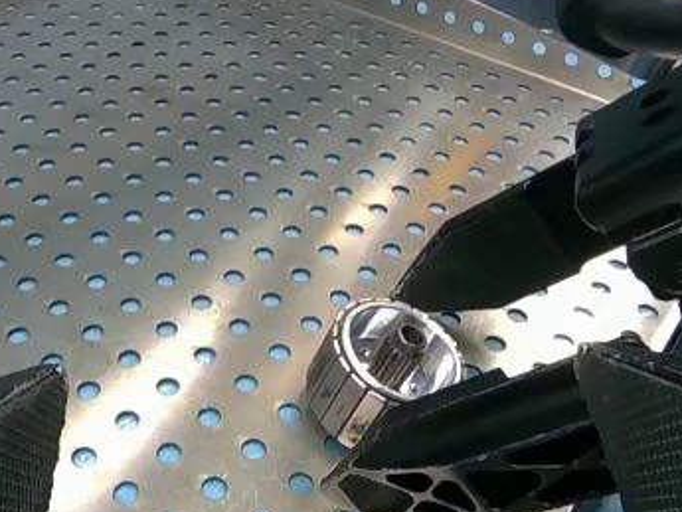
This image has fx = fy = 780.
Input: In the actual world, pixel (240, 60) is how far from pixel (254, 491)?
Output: about 20.3 centimetres
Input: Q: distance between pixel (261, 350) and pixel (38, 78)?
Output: about 16.5 centimetres
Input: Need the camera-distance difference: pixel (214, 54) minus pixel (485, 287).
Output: about 10.4 centimetres
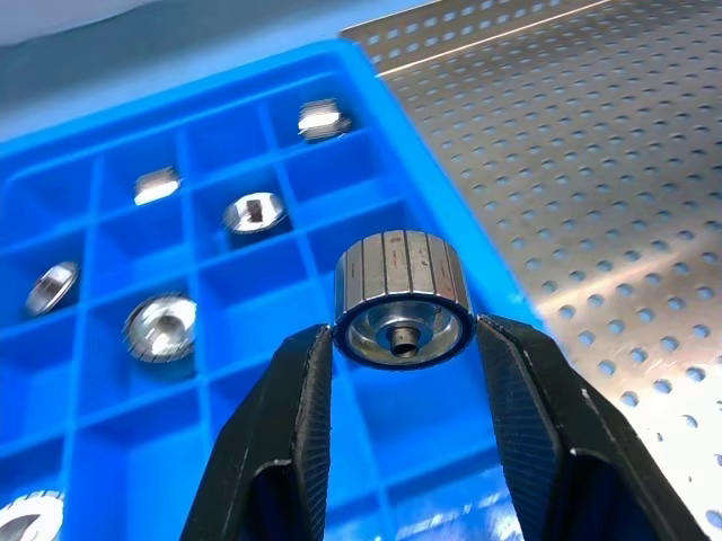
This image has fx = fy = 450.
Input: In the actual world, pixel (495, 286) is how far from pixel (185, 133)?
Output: about 18.4 centimetres
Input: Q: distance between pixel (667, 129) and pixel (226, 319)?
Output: about 29.2 centimetres
